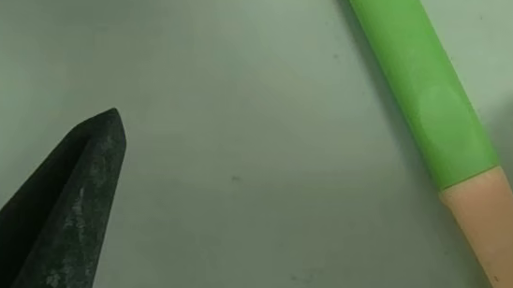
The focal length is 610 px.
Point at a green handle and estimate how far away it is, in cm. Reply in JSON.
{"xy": [396, 23], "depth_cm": 13.5}
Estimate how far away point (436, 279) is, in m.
0.142
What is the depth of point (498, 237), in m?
0.130
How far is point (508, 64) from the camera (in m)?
0.144
